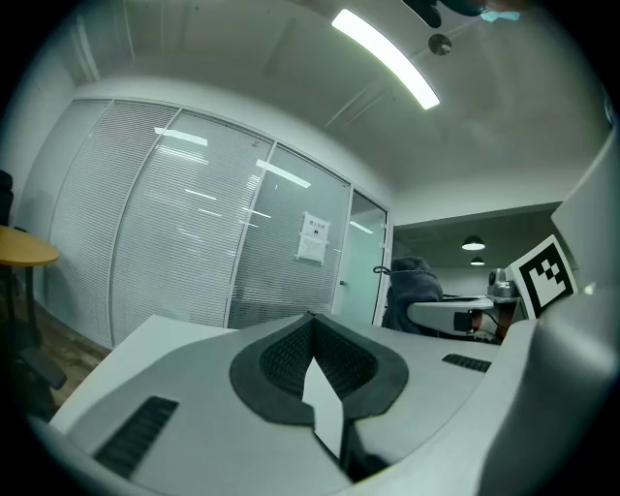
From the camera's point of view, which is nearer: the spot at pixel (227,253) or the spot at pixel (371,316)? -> the spot at pixel (227,253)
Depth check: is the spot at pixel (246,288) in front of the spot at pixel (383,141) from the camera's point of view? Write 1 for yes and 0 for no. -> 1
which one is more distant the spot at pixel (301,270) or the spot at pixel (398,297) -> the spot at pixel (301,270)
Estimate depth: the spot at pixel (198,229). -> 102 centimeters
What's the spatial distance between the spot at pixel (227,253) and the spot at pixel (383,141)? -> 321 centimeters
